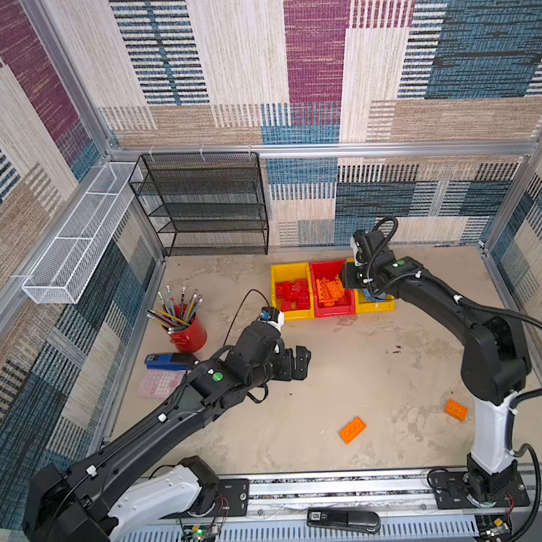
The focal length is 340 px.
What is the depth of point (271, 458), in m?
0.80
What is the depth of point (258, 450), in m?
0.81
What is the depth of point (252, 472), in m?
0.79
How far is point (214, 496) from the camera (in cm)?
67.7
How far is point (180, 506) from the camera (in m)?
0.61
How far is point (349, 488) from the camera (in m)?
0.78
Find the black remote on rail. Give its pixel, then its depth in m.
(341, 519), 0.677 m
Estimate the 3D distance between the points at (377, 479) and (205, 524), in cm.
38.4
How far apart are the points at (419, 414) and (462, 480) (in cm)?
16.1
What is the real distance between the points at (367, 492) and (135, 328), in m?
0.82
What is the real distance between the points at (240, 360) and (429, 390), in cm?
56.1
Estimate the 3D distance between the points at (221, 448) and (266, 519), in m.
0.18
